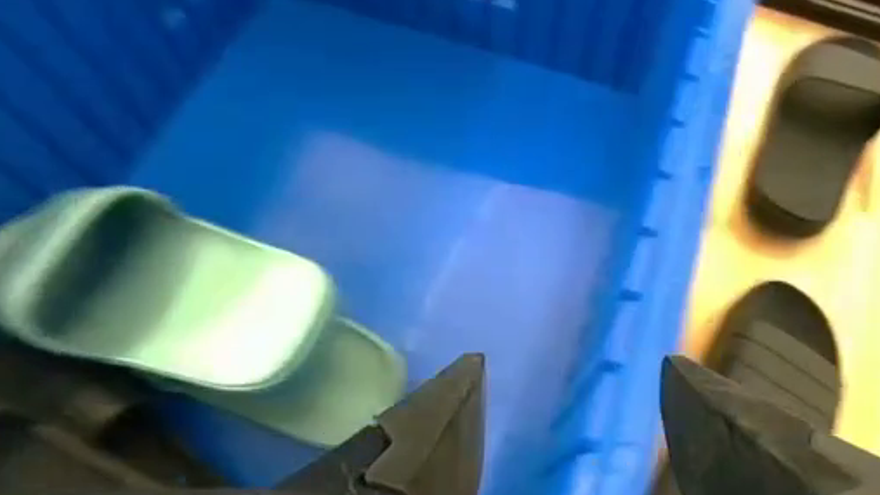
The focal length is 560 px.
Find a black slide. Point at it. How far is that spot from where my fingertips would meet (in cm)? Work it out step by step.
Where the fingertips would meet: at (576, 378), depth ≈ 11.0 cm
Black slide: at (834, 98), depth ≈ 47.6 cm
Ahead = object depth - fingertip depth = 47.6 - 11.0 = 36.6 cm
Right of the fingertips ≈ 25.4 cm
Down from the fingertips ≈ -17.4 cm
Distance = sqrt(ahead^2 + right^2 + down^2) = sqrt(36.6^2 + 25.4^2 + (-17.4)^2) = 47.8 cm
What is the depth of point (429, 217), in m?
0.453
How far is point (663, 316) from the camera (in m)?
0.223
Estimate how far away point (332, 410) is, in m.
0.355
